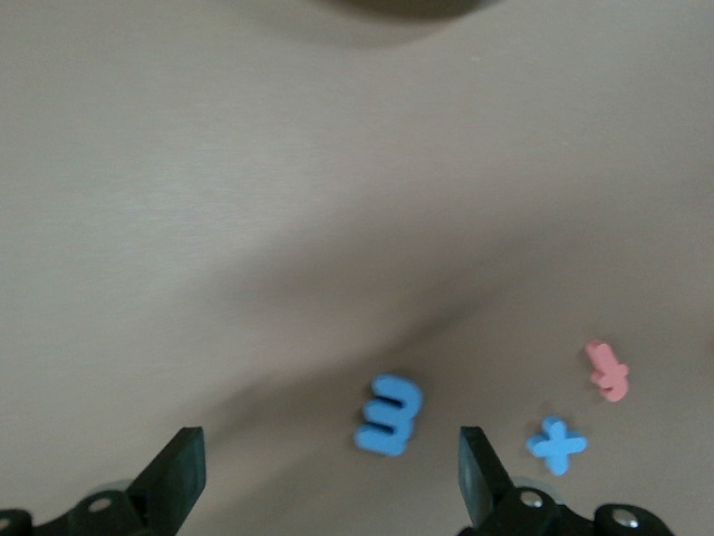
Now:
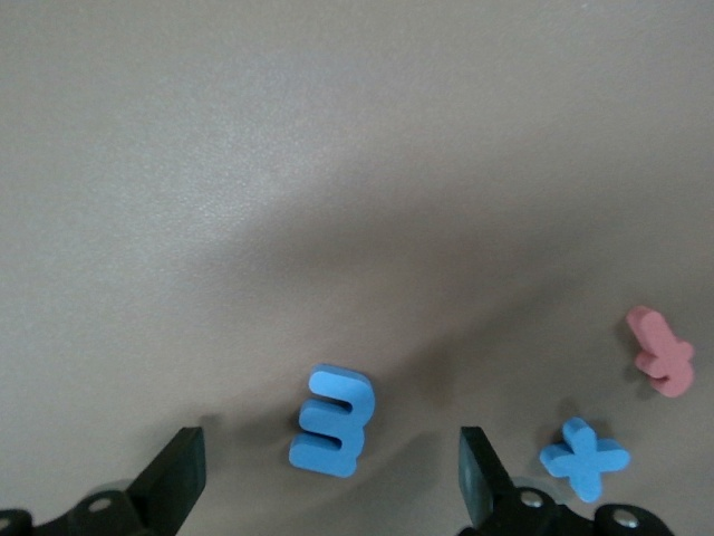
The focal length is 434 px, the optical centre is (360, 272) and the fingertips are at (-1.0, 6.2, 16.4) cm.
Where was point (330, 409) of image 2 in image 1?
[388, 406]
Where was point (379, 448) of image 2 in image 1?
[418, 435]
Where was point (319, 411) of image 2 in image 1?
[381, 407]
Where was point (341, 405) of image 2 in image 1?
[396, 403]
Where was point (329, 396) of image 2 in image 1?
[387, 397]
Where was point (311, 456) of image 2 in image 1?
[372, 440]
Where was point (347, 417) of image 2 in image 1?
[400, 411]
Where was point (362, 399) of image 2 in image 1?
[410, 398]
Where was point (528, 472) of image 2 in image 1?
[519, 457]
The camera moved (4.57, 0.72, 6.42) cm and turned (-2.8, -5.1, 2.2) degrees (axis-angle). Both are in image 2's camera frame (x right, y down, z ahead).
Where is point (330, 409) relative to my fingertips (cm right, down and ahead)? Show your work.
In image 1: (388, 406)
Lens distortion: small
Corrected for the turn = (388, 406) rotated by (2.8, 5.1, -2.2) degrees = (431, 382)
Disparity in x = 431 - 330 = 101 px
Pixels from centre = 431 - 360 = 71 px
Depth = (focal length * move right - pixels from centre * move ahead) / disparity = (434 * 4.57 - 71 * 6.42) / 101 = (1983.38 - 455.82) / 101 = 1527.56 / 101 = 15.1 cm
Right of the camera = (x - centre x) * depth / focal length = (330 - 360) * 15.1 / 434 = -1.0 cm
Down from the camera = (y - centre y) * depth / focal length = (409 - 272) * 15.1 / 434 = 4.8 cm
Offset = (right, down, depth) - fingertips = (-1.0, 4.8, 15.1) - (-1.0, 6.2, 16.4) = (0.0, -1.4, -1.3) cm
Would closing now pinch that exact spot? maybe
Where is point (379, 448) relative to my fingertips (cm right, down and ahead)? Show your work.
In image 1: (418, 435)
Lens distortion: small
Corrected for the turn = (418, 435) rotated by (2.8, 5.1, -2.2) degrees = (462, 411)
Disparity in x = 462 - 379 = 83 px
Pixels from centre = 462 - 360 = 102 px
Depth = (focal length * move right - pixels from centre * move ahead) / disparity = (434 * 4.57 - 102 * 6.42) / 83 = (1983.38 - 654.84) / 83 = 1328.54 / 83 = 16.0 cm
Right of the camera = (x - centre x) * depth / focal length = (379 - 360) * 16.0 / 434 = 0.7 cm
Down from the camera = (y - centre y) * depth / focal length = (448 - 272) * 16.0 / 434 = 6.5 cm
Offset = (right, down, depth) - fingertips = (0.7, 6.5, 16.0) - (-1.0, 6.2, 16.4) = (1.7, 0.3, -0.4) cm
Would closing now pinch that exact spot? yes
